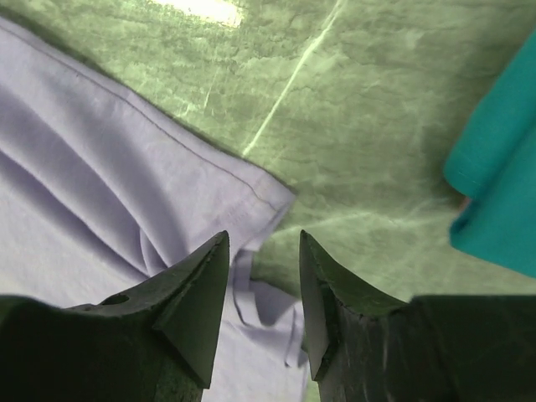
- the fabric seen at [112, 193] offset from gripper (L/R) (millimeters): 90 to the left
- distance camera to the fabric seen at [112, 193] (millimeters): 192
